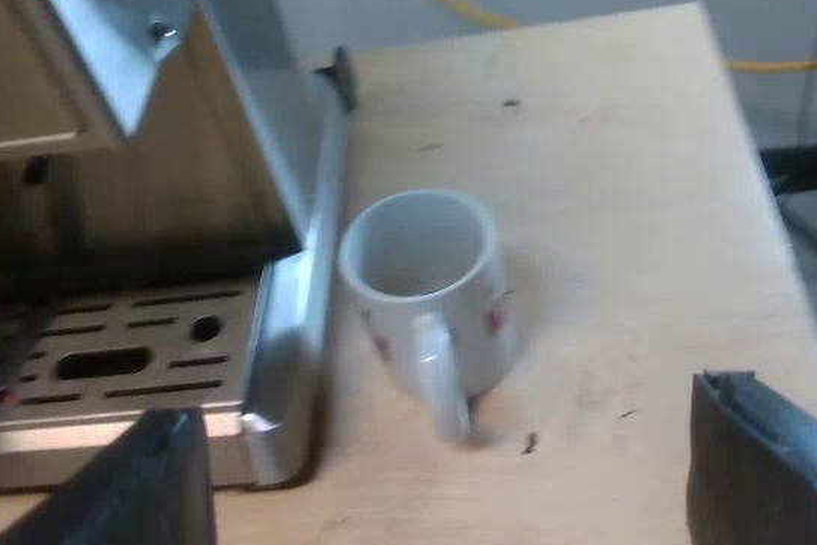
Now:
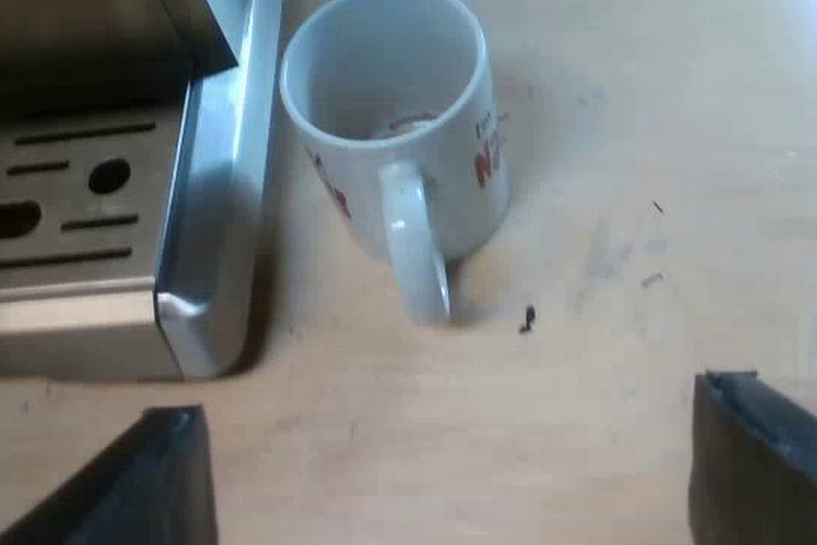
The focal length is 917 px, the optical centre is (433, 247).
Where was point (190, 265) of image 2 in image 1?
[267, 393]
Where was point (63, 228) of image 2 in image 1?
[170, 365]
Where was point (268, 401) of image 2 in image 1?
[321, 509]
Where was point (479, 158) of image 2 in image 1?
[491, 314]
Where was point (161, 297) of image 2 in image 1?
[244, 417]
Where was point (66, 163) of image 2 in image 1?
[173, 319]
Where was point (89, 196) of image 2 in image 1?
[190, 343]
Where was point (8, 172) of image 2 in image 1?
[127, 325]
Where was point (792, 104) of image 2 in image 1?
[733, 281]
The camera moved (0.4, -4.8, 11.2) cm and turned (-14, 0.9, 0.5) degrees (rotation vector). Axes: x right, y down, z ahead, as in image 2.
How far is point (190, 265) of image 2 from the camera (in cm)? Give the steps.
In image 1: (267, 393)
Lens distortion: small
Without the rotation = (267, 393) rotated by (14, -0.9, -0.5) degrees = (254, 169)
Disparity in y = 169 − 265 = -96 px
Pixels from centre = 169 − 247 = -78 px
Depth = (focal length × move down − pixels from centre × move ahead) ÷ disparity = (917 × (-4.8) − (-78) × 11.2) ÷ (-96) = (-4401.6 − (-873.6)) ÷ (-96) = -3528 ÷ (-96) = 36.8 cm
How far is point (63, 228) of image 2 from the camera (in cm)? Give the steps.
In image 1: (170, 365)
Lens distortion: small
Without the rotation = (170, 365) rotated by (14, -0.9, -0.5) degrees = (155, 142)
Disparity in x = 155 − 63 = 92 px
Pixels from centre = 155 − 433 = -278 px
Depth = (focal length × move right − pixels from centre × move ahead) ÷ disparity = (917 × 0.4 − (-278) × 11.2) ÷ 92 = (366.8 − (-3113.6)) ÷ 92 = 3480.4 ÷ 92 = 37.8 cm
